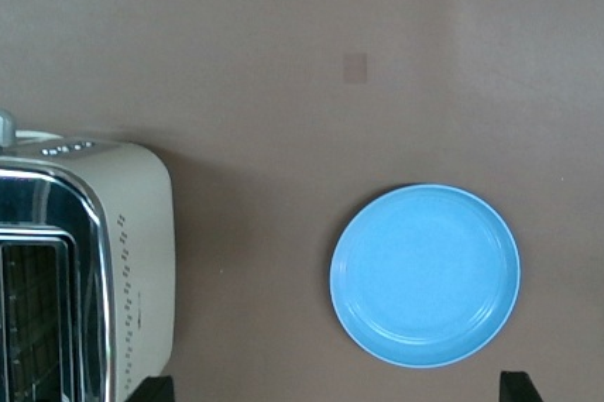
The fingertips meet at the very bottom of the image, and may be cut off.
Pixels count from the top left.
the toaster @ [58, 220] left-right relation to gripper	left
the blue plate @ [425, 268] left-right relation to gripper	right
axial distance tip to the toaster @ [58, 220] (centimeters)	21
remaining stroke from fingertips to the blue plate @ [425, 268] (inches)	16
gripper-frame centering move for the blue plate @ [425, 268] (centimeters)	right: 6, down: 7
